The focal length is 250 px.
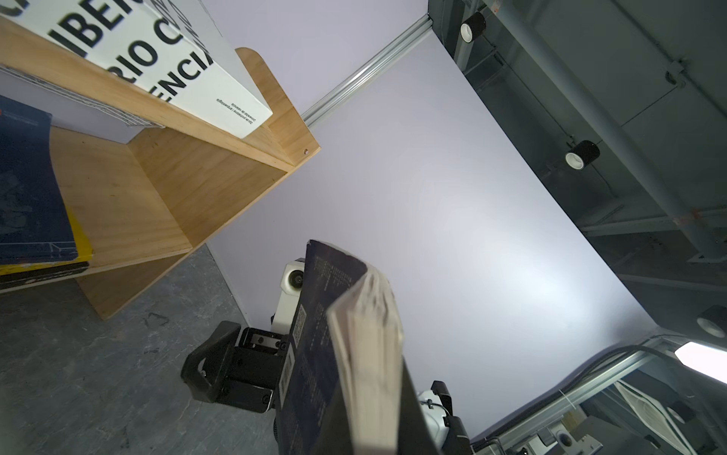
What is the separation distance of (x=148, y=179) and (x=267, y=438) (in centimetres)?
57.7

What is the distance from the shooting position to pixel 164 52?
0.148 meters

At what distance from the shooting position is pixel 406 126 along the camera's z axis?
31.78 inches

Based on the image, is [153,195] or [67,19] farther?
[153,195]

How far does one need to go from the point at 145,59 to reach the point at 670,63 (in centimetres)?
308.4

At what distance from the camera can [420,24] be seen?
785mm

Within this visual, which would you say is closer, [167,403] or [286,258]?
[167,403]

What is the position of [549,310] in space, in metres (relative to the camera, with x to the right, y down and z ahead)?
(0.499, 0.222, 0.703)

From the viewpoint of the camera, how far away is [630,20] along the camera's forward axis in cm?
195.2

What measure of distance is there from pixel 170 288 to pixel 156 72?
601 mm

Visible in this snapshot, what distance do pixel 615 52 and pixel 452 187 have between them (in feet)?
8.438

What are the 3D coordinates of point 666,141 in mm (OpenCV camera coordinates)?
(2474, -642, 2109)

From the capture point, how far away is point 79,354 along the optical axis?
0.399 metres

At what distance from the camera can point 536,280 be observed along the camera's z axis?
28.18 inches

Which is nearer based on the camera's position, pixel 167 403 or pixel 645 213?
pixel 167 403

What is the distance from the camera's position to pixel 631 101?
2.191 m

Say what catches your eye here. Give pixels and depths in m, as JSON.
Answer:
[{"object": "thin navy book", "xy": [354, 355], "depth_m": 0.070}]

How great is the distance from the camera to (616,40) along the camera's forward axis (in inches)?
82.07
